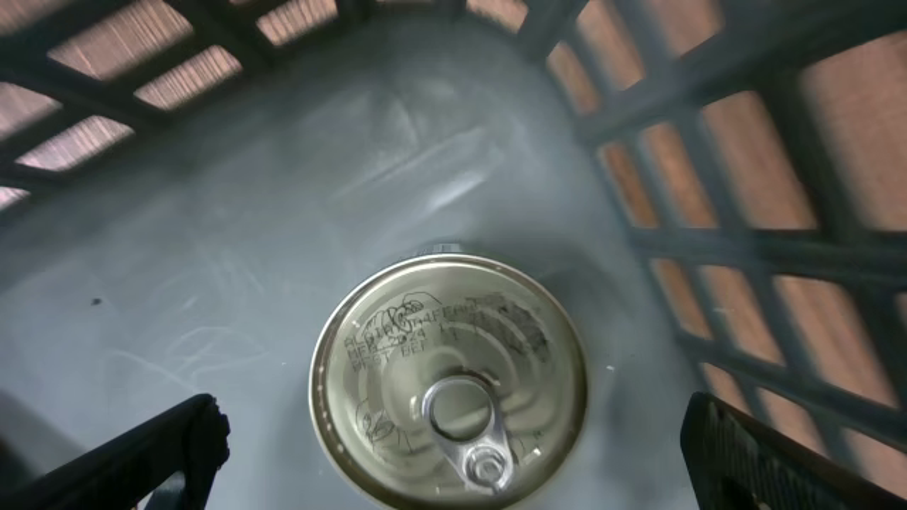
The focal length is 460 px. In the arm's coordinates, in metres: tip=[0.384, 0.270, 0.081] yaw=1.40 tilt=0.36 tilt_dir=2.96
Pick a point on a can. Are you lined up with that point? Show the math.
Can: pixel (448, 390)
Going straight down, the gripper lands at: (450, 375)
Offset right in the picture ≈ 0.000 m
Offset up in the picture ≈ -0.004 m
Picture right, in the arm's axes = (cos(yaw), sin(yaw)) = (cos(1.40), sin(1.40)) = (0.170, 0.985)
Picture up, in the arm's axes = (-sin(yaw), cos(yaw)) = (-0.985, 0.170)
Move = offset right × picture right + offset up × picture up = 0.000 × (0.170, 0.985) + (-0.004) × (-0.985, 0.170) = (0.004, -0.001) m
Target = tip + move = (0.384, 0.270) + (0.004, -0.001) = (0.388, 0.269) m
Length of the move = √(0.004² + (-0.001)²) = 0.004 m
Lined up (within 0.02 m)? 0.004 < 0.02, so yes
